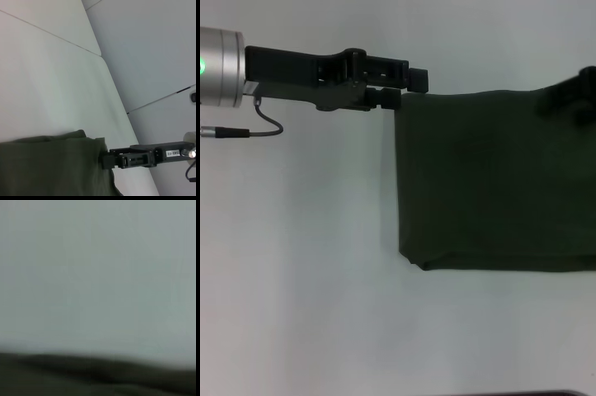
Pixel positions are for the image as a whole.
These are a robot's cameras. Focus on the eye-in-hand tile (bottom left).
How far into the scene is the point at x=114, y=325, counting from the camera?
=> 28.6 centimeters
Estimate depth: the point at x=166, y=281.
=> 27.8 centimeters
In this picture, how far from the camera is the point at x=195, y=354?
=> 25.6 centimeters
Report the depth value at the point at x=129, y=251.
=> 29.7 centimeters
Looking at this photo, what's the depth of the point at x=58, y=234?
=> 33.1 centimeters
Kindly provide the distance between the point at x=66, y=275 and the point at x=129, y=251.
=> 4.9 centimeters
Need depth of the point at x=66, y=275 from the camera.
=> 31.6 centimeters
